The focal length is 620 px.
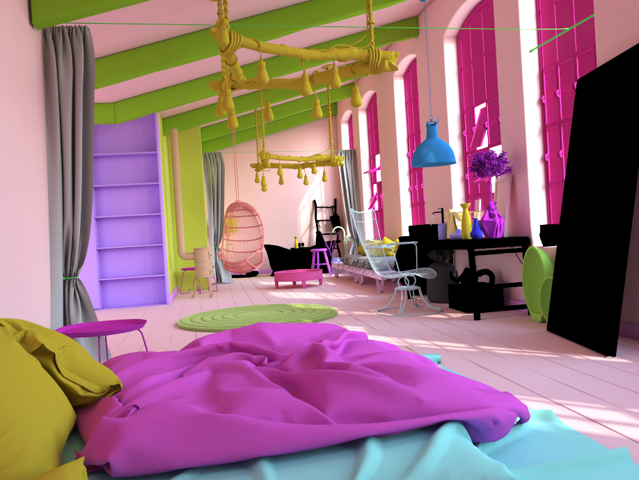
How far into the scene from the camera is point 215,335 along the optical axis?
3.45 meters

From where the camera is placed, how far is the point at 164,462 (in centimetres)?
202

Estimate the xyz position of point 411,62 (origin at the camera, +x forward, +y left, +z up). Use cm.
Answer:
(1029, -153, 296)

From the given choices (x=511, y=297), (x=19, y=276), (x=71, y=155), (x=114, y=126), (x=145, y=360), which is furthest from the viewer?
(x=114, y=126)

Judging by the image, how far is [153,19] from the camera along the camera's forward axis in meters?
5.99

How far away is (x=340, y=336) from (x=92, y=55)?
3249 millimetres

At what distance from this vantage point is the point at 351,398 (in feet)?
7.64

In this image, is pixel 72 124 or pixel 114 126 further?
pixel 114 126

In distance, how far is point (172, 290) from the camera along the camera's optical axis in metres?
10.6

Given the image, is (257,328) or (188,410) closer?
(188,410)

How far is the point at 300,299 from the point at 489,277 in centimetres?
300

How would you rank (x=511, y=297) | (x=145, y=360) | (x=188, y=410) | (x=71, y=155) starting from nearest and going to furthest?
(x=188, y=410)
(x=145, y=360)
(x=71, y=155)
(x=511, y=297)

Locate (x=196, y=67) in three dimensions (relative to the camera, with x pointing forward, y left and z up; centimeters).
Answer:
(816, 163, 228)

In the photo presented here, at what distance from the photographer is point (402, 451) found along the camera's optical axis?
2174 mm

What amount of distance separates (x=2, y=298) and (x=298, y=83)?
10.6 ft

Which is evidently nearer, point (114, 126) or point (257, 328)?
point (257, 328)

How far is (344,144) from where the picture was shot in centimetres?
1500

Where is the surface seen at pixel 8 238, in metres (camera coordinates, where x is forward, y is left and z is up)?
(3.78, 1.91, 0.01)

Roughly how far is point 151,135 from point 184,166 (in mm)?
2026

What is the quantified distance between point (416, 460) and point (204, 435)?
72 centimetres

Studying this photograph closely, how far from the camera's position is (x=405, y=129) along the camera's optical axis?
10713 mm

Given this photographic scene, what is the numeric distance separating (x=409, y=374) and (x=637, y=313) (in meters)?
3.13

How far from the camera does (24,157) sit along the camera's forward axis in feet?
13.8
